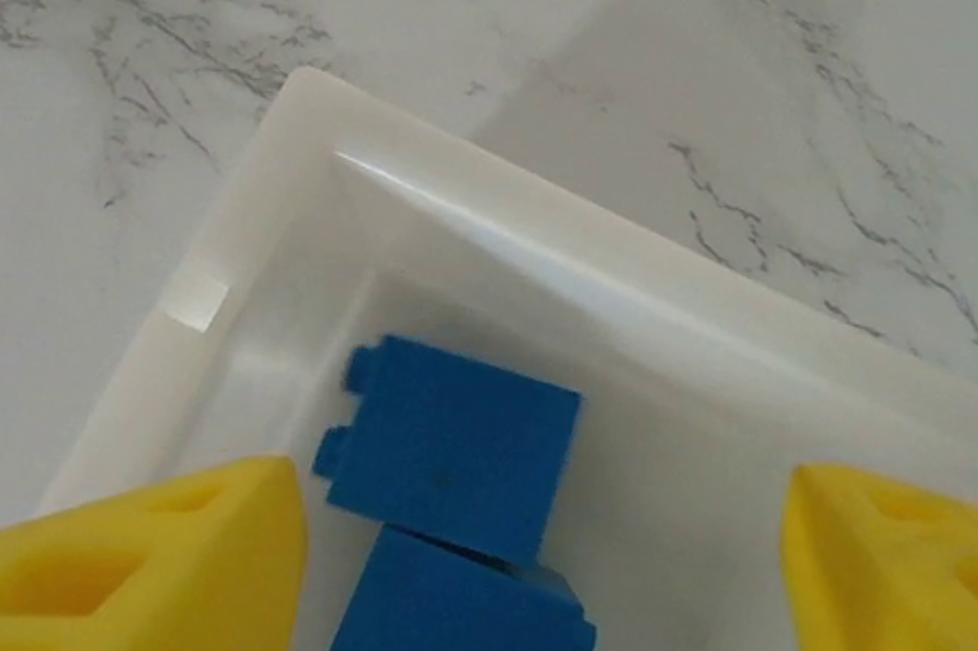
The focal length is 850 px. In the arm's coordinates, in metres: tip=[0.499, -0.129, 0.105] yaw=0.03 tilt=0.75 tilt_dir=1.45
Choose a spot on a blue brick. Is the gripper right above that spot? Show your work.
Blue brick: pixel (455, 645)
Going straight down, the gripper lands at: (501, 477)
Offset right in the image ≈ -0.008 m
Offset up in the image ≈ -0.028 m
Image right, in the arm's axes = (cos(yaw), sin(yaw)) = (cos(0.03), sin(0.03)) = (1.000, 0.030)
Image up, in the arm's axes = (-sin(yaw), cos(yaw)) = (-0.030, 1.000)
Move = offset right × image right + offset up × image up = -0.008 × (1.000, 0.030) + (-0.028) × (-0.030, 1.000) = (-0.007, -0.028) m
Target = tip + move = (0.499, -0.129) + (-0.007, -0.028) = (0.492, -0.157) m
Length of the move = √((-0.007)² + (-0.028)²) = 0.029 m
Lined up (within 0.02 m)? 0.029 ≥ 0.02, so no
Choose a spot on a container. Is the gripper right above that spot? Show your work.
Container: pixel (362, 223)
Going straight down, the gripper lands at: (501, 477)
Offset right in the image ≈ -0.024 m
Offset up in the image ≈ 0.038 m
Image right, in the arm's axes = (cos(yaw), sin(yaw)) = (cos(0.03), sin(0.03)) = (1.000, 0.030)
Image up, in the arm's axes = (-sin(yaw), cos(yaw)) = (-0.030, 1.000)
Move = offset right × image right + offset up × image up = -0.024 × (1.000, 0.030) + 0.038 × (-0.030, 1.000) = (-0.025, 0.037) m
Target = tip + move = (0.499, -0.129) + (-0.025, 0.037) = (0.474, -0.092) m
Length of the move = √((-0.025)² + 0.037²) = 0.045 m
Lined up (within 0.02 m)? 0.045 ≥ 0.02, so no
